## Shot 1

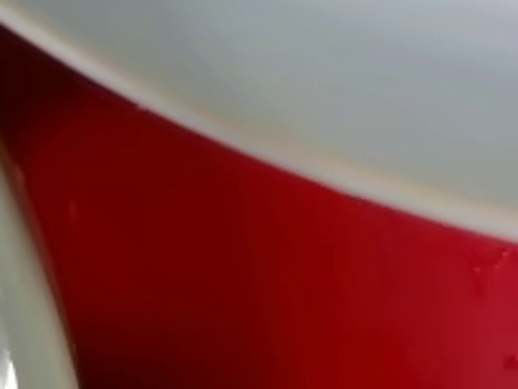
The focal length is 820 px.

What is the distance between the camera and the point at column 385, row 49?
75 mm.
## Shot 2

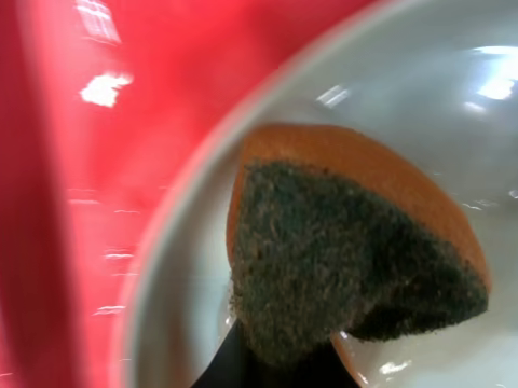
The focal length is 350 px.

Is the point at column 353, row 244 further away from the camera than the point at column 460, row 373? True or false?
False.
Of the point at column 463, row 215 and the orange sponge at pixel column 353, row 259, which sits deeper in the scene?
The point at column 463, row 215.
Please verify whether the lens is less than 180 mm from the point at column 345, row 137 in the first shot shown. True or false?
True.
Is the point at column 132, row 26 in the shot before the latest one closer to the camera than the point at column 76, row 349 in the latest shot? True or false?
True.
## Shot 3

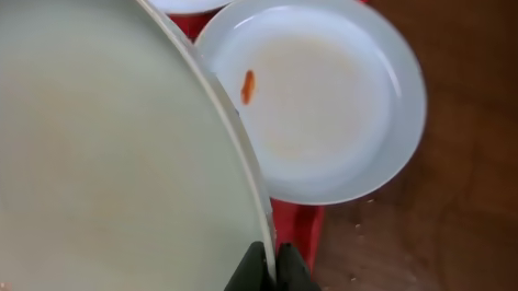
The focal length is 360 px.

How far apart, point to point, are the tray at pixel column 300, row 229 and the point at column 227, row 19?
175 mm.
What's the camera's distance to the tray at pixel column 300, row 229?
268 mm.
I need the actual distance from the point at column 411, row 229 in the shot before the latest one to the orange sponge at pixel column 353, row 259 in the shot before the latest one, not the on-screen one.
17 mm.
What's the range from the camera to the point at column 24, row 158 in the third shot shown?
124 mm.
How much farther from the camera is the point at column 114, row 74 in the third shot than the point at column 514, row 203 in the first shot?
24 mm.
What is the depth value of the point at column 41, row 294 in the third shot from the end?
84 mm.
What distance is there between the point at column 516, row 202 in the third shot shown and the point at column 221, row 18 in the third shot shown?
312 mm.
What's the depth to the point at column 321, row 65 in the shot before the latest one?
76 mm.
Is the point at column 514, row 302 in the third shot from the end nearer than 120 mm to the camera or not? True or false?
True.
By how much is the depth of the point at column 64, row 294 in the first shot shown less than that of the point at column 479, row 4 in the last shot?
298 mm.
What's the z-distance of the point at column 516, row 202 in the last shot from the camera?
321 mm.
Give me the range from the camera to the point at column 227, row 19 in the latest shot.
282 mm.
